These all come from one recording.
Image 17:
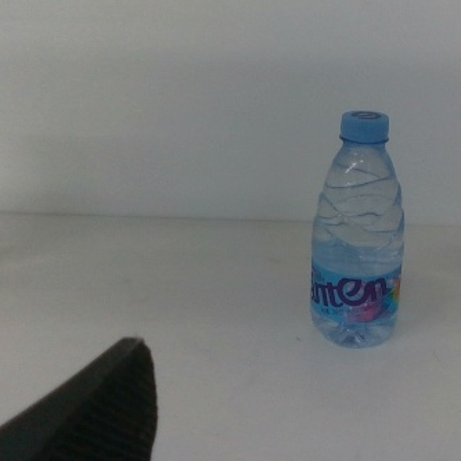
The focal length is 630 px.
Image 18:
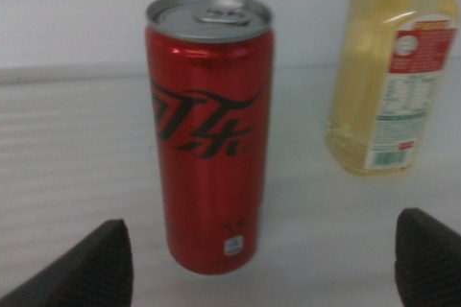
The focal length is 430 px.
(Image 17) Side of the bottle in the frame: right.
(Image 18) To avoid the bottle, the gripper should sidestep left.
